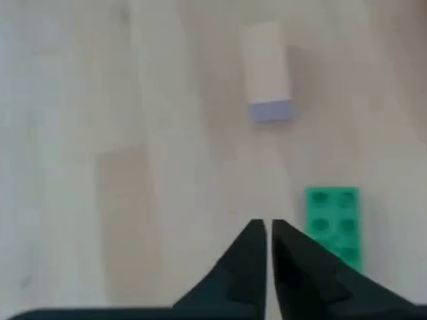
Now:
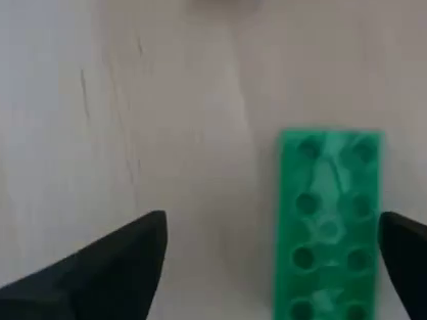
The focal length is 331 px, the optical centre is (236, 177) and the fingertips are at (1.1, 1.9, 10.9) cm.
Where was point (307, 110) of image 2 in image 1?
[318, 176]
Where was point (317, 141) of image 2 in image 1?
[325, 193]
